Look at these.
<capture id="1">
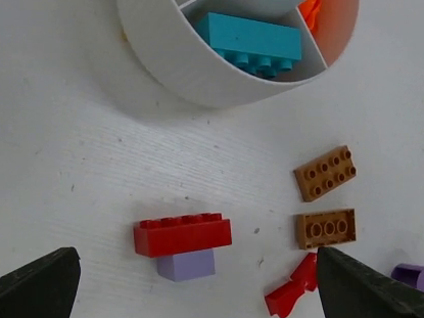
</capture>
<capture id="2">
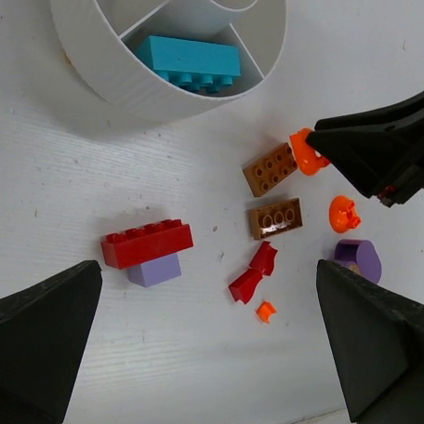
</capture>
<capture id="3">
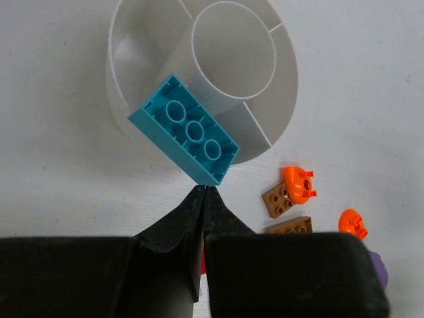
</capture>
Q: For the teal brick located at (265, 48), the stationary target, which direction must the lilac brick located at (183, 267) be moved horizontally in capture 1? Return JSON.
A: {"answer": "right"}
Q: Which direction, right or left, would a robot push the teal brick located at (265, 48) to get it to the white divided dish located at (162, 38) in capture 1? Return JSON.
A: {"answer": "left"}
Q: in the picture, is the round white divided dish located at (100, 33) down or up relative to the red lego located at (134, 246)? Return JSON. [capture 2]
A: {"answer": "up"}
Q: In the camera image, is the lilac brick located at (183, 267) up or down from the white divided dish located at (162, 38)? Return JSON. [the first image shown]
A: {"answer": "down"}
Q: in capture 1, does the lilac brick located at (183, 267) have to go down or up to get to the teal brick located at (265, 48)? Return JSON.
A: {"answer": "up"}
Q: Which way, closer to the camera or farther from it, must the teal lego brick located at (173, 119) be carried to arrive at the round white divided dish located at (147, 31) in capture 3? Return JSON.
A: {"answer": "farther"}
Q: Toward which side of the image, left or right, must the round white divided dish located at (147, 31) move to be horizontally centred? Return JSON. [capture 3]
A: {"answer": "right"}
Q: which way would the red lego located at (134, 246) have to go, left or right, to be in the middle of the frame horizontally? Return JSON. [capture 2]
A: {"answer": "right"}
